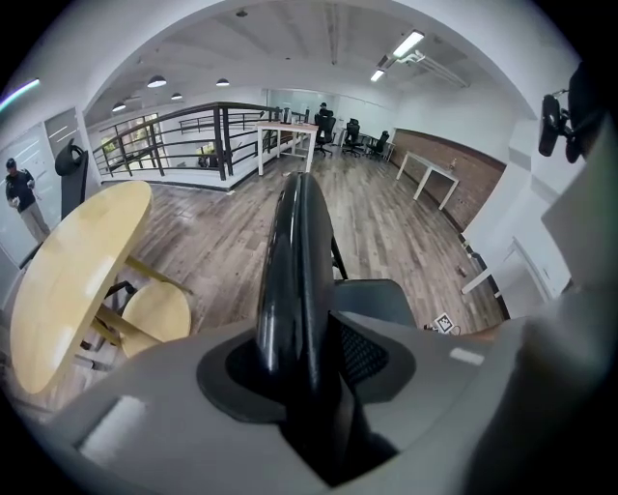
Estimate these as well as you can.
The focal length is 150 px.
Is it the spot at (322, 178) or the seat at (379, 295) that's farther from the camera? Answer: the spot at (322, 178)
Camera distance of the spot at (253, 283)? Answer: 0.88 m
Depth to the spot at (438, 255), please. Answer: 1.34 m
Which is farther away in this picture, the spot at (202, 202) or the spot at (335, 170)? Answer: the spot at (335, 170)
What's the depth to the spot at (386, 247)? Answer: 1.29 m
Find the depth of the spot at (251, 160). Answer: 2.23 m
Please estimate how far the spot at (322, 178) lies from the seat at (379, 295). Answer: 2.19 m
